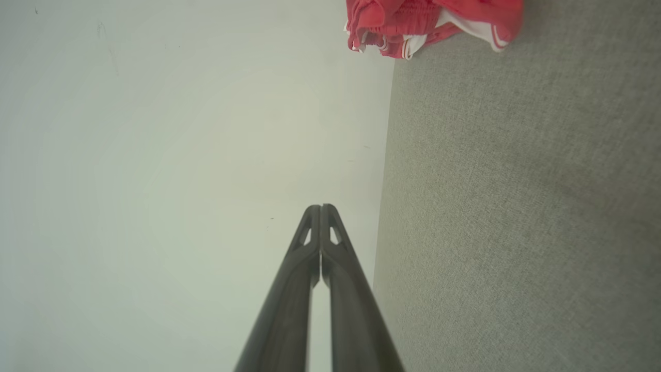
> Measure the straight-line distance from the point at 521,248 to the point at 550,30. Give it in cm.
~12 centimeters
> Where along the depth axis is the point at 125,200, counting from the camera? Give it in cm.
~61 centimeters
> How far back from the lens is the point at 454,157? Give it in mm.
~221 millimeters
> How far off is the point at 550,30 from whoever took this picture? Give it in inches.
~5 inches
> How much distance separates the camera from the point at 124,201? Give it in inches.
~24 inches
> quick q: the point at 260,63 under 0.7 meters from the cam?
Yep
